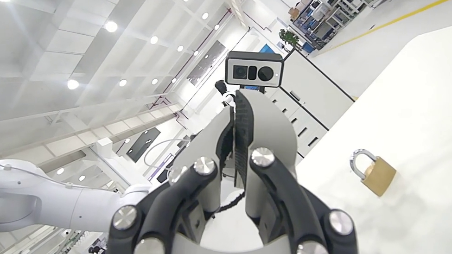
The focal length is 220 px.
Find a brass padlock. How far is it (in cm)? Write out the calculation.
Position in the image: (379, 174)
Edges: (361, 181), (380, 157)
Apparent span = √((380 − 361)² + (181 − 157)²) = 31 px
Actual span ≈ 4.2 cm
Distance from the camera = focal length × actual span ÷ apparent span = 220 × 4.2 ÷ 31 = 29.8 cm
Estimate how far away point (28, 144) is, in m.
3.830
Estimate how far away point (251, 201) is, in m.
0.092
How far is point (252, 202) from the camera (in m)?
0.091
